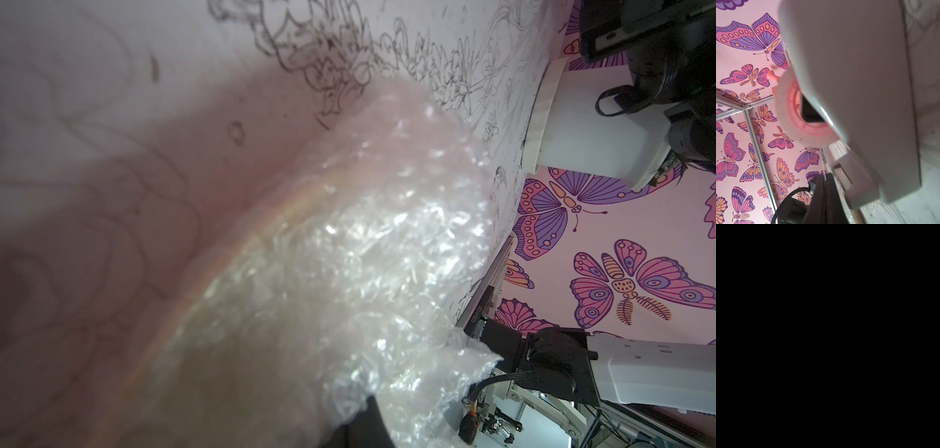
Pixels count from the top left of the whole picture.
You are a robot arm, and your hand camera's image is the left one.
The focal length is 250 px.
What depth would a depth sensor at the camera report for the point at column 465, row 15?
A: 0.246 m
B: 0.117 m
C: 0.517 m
B
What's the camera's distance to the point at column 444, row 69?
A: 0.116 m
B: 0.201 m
A
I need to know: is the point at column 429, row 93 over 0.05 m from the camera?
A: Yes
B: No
A
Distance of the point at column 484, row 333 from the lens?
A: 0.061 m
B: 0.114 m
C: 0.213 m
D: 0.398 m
D
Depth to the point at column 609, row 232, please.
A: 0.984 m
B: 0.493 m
B
